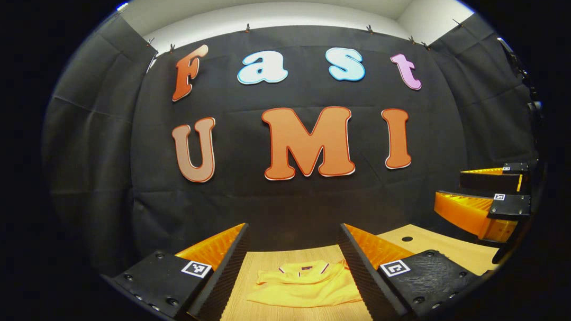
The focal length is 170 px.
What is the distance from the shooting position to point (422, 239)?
432 millimetres

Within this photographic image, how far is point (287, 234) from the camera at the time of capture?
1.921ft

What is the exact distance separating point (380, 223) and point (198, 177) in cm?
76.1

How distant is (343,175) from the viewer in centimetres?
58.0

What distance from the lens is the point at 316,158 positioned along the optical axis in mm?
556

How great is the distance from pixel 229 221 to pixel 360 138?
592 millimetres

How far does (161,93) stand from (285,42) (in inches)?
23.21

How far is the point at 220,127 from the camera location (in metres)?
0.551

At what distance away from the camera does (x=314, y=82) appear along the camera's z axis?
0.549m

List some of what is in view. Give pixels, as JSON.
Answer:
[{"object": "yellow shirt", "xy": [307, 290]}]

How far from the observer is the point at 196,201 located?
56.1 cm

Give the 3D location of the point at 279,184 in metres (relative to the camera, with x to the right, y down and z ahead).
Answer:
(-0.020, 0.094, 0.569)

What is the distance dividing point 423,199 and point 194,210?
984 millimetres

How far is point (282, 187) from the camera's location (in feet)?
1.871

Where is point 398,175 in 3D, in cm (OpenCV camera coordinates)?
(45.7, 7.6, 57.8)
